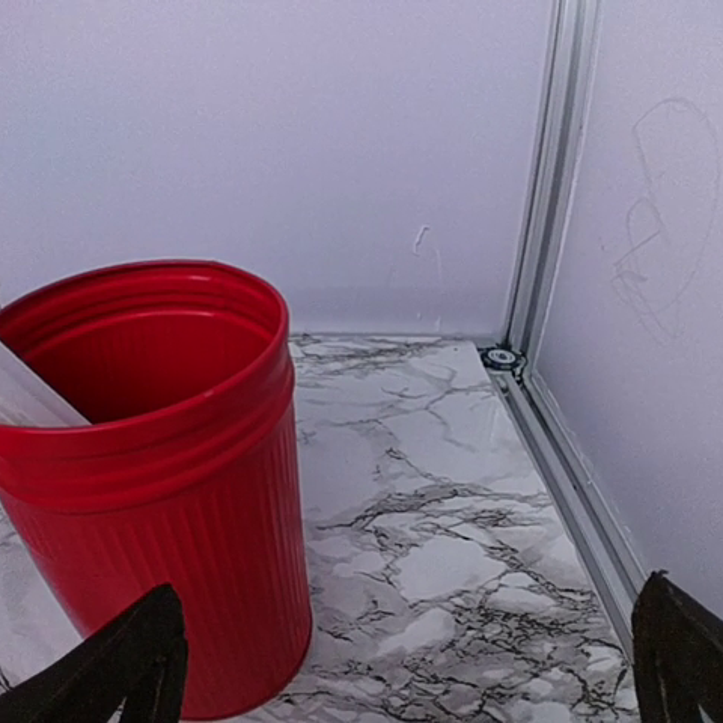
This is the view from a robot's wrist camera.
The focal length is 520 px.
Are my fingertips within 10 centimeters of the red cup? Answer yes or no. Answer: Yes.
